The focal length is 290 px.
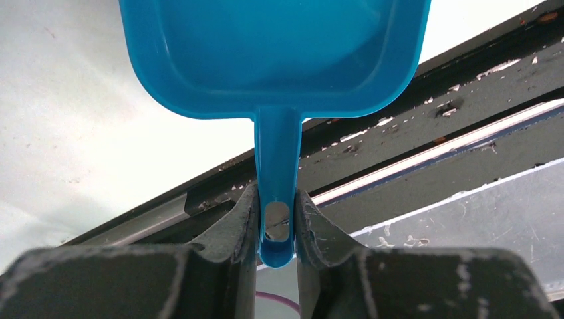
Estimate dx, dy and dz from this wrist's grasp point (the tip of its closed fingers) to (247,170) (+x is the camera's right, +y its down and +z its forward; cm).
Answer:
(-2.7, -1.0, 7.6)

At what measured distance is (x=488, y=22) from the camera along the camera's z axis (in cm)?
15.9

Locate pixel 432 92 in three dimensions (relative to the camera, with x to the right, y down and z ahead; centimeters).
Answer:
(9.9, -4.5, 18.8)

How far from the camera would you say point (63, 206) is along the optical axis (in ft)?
0.75

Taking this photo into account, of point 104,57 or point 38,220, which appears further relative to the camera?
point 38,220

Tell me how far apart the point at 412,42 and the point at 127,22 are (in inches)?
4.40

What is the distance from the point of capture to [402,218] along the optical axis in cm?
27.9

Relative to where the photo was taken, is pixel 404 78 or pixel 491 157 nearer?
pixel 404 78

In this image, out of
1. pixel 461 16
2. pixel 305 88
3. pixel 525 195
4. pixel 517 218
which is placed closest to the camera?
pixel 305 88

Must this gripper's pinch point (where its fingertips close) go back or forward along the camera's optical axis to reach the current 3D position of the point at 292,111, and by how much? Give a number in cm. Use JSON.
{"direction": "back", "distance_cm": 2.5}

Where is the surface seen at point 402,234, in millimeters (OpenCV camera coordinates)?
(125, 78, 300)

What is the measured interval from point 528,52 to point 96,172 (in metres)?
0.30

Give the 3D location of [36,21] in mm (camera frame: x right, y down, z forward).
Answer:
(-120, -67, 137)

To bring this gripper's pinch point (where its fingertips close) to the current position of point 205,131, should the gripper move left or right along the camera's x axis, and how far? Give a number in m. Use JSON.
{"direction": "left", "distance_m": 0.051}

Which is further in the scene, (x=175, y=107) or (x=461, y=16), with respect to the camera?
(x=461, y=16)

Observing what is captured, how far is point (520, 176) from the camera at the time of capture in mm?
250

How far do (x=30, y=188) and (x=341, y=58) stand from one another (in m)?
0.24

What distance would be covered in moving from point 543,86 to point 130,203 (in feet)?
1.03

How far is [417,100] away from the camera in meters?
0.19

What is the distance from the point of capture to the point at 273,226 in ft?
0.44

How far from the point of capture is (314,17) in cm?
12.4

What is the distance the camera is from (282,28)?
126mm

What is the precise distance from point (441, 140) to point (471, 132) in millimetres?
21

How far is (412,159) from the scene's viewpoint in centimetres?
22.6

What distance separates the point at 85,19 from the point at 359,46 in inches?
5.22

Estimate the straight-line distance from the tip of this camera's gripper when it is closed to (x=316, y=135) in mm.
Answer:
74

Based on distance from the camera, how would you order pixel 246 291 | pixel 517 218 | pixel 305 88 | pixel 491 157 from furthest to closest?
pixel 517 218 > pixel 491 157 > pixel 305 88 > pixel 246 291
